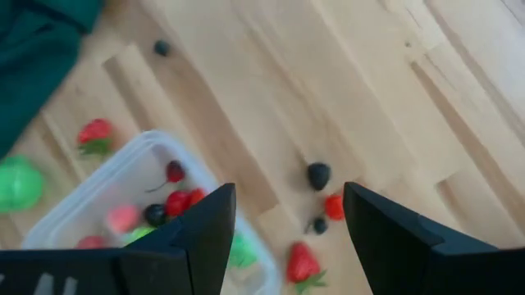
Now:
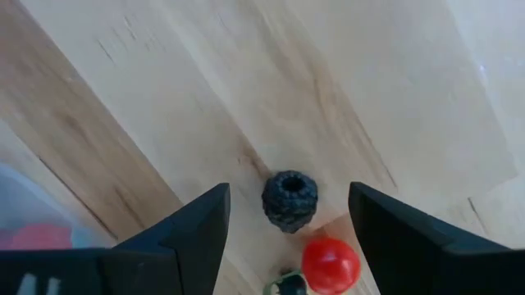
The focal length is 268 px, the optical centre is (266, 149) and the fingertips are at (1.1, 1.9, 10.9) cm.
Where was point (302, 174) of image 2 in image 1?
[323, 163]
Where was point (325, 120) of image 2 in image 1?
[329, 138]
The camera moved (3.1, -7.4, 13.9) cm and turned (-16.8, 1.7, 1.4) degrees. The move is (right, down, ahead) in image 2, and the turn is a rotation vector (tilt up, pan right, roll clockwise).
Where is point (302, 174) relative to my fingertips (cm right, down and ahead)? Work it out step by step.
In image 1: (323, 163)
Lens distortion: small
Corrected for the turn = (323, 163) rotated by (16.8, -1.7, -1.4) degrees = (316, 82)
Shift in y = 82 - 174 = -92 px
Pixels from centre = 82 - 149 = -67 px
Depth = (focal length × move down - pixels from centre × move ahead) / shift = (268 × (-7.4) - (-67) × 13.9) / (-92) = (-1983.2 - (-931.3)) / (-92) = -1051.9 / (-92) = 11.4 cm
Right of the camera = (x - centre x) × depth / focal length = (302 - 266) × 11.4 / 268 = 1.5 cm
Down from the camera = (y - centre y) × depth / focal length = (174 - 149) × 11.4 / 268 = 1.1 cm
From the fingertips = (right, down, depth) - fingertips = (1.5, 1.1, 11.4) - (1.1, 1.9, 10.9) = (0.4, -0.8, 0.5) cm
Between the fingers? maybe
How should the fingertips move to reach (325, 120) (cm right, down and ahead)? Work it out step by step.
In image 1: (329, 138)
Lens distortion: small
Corrected for the turn = (329, 138) rotated by (16.8, -1.7, -1.4) degrees = (323, 55)
Shift in y = 55 - 120 = -65 px
Pixels from centre = 55 - 149 = -94 px
Depth = (focal length × move down - pixels from centre × move ahead) / shift = (268 × (-7.4) - (-94) × 13.9) / (-65) = (-1983.2 - (-1306.6)) / (-65) = -676.6 / (-65) = 10.4 cm
Right of the camera = (x - centre x) × depth / focal length = (325 - 266) × 10.4 / 268 = 2.3 cm
Down from the camera = (y - centre y) × depth / focal length = (120 - 149) × 10.4 / 268 = -1.1 cm
From the fingertips = (right, down, depth) - fingertips = (2.3, -1.1, 10.4) - (1.1, 1.9, 10.9) = (1.2, -3.0, -0.5) cm
Between the fingers? no
